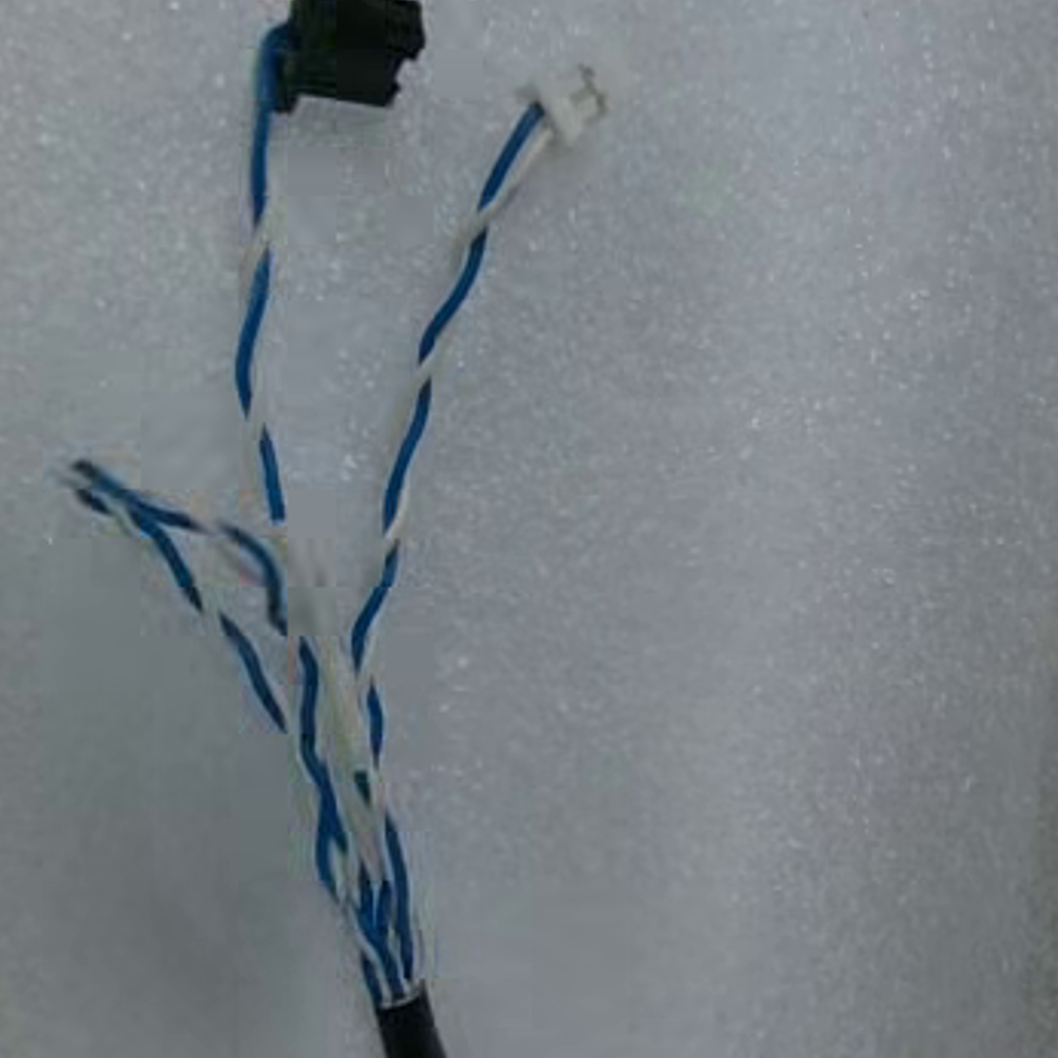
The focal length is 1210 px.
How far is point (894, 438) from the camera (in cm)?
11.6
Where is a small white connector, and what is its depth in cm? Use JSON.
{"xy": [582, 96], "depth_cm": 10.2}
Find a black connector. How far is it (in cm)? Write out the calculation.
Location: (334, 44)
Endpoints: (290, 29), (420, 46)
Size in pixels = √((420 - 290)² + (46 - 29)²) = 131 px
True size ≈ 1.0 cm
Distance = focal length × true size / size in pixels = 1210 × 1.0 / 131 = 9.2 cm
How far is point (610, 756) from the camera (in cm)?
11.9
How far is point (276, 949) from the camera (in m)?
0.118
